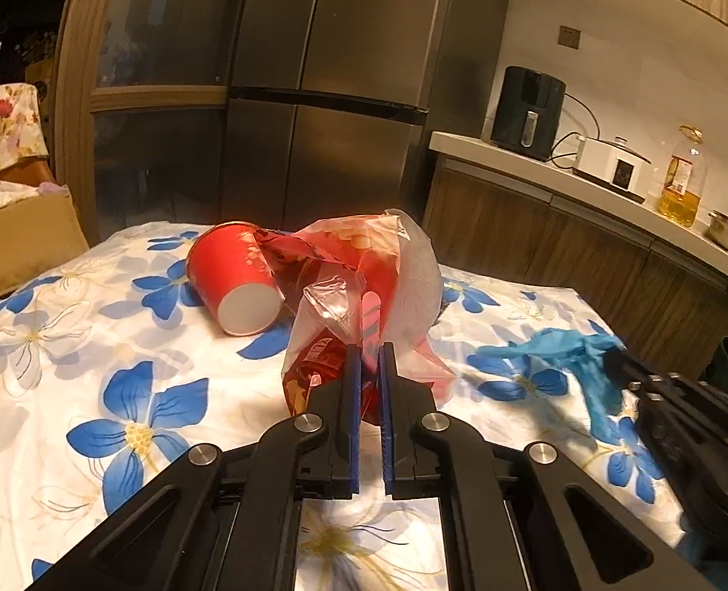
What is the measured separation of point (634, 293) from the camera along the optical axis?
0.69m

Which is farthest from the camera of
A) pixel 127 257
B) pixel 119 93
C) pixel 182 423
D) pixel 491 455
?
pixel 119 93

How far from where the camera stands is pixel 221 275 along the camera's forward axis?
0.24 m

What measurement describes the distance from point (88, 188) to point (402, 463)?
1.13 metres

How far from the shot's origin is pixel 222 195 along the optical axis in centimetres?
114.9

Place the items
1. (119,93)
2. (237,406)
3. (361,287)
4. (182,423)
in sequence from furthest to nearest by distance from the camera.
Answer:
(119,93) → (237,406) → (182,423) → (361,287)

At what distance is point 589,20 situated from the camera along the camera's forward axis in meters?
0.79

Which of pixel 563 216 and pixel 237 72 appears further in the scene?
pixel 237 72

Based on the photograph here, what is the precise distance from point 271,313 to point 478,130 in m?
1.22

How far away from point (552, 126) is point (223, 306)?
115.5cm

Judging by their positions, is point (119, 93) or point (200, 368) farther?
point (119, 93)

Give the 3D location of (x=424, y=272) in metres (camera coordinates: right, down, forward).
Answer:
(0.026, -0.010, 0.145)

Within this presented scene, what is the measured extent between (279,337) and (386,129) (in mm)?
661

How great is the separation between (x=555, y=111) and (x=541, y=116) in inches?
3.20

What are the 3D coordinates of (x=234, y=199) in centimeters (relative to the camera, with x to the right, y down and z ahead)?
(-45.6, -33.2, 111.6)

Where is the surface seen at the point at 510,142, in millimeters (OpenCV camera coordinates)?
(472, -488, 960)

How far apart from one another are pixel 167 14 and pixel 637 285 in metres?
1.60

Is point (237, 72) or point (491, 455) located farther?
point (237, 72)

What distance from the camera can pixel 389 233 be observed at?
136mm

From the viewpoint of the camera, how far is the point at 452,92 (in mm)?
818

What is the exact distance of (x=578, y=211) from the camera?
705 millimetres

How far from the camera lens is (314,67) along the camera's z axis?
774 mm

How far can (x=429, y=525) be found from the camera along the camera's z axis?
15.5cm
